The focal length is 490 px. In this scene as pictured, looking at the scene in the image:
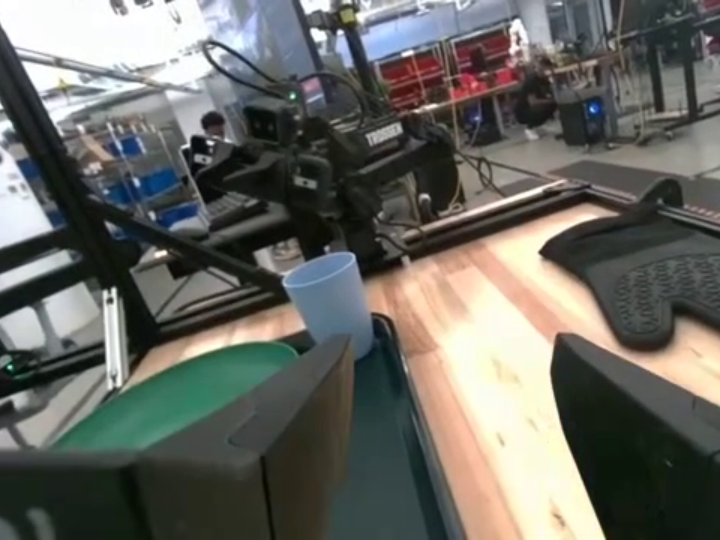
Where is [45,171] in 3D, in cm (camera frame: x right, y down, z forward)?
(-42.8, -13.5, 71.3)

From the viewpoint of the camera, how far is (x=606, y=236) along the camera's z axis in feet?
1.888

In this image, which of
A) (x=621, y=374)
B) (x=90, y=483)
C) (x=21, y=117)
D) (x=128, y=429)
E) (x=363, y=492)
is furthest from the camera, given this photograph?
(x=21, y=117)

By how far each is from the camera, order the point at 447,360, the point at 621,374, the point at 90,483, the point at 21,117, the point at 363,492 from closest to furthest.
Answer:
the point at 90,483, the point at 621,374, the point at 363,492, the point at 447,360, the point at 21,117

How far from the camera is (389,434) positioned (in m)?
0.390

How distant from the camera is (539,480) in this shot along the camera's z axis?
0.966 ft

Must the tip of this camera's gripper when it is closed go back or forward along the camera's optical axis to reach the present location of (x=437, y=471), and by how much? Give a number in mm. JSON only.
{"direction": "forward", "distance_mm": 198}

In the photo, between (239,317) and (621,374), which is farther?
(239,317)

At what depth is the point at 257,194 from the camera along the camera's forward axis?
572mm

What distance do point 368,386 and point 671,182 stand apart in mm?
510

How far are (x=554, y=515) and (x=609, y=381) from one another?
239mm

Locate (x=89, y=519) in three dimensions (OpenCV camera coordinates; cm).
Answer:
(-2.0, 1.8, 3.8)

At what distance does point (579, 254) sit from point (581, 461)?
520mm

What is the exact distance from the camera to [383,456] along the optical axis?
36.8 centimetres

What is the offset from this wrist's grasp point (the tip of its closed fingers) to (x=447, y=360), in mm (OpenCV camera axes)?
(63, 67, 354)

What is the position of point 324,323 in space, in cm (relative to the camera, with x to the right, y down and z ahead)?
(-3.4, 5.4, 50.2)

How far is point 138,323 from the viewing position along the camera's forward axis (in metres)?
0.812

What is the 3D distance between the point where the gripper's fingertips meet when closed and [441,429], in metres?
0.289

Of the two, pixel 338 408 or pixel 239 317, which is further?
pixel 239 317

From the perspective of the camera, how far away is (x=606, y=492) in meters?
0.079

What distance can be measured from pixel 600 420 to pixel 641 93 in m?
5.447

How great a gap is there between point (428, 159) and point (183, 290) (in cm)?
50.4

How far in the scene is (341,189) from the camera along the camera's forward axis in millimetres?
707

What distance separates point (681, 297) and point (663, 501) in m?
0.411

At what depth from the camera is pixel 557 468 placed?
0.977 feet

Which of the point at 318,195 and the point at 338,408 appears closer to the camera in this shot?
the point at 338,408

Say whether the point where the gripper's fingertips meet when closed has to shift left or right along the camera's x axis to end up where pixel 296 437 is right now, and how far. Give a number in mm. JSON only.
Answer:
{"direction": "left", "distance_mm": 31}
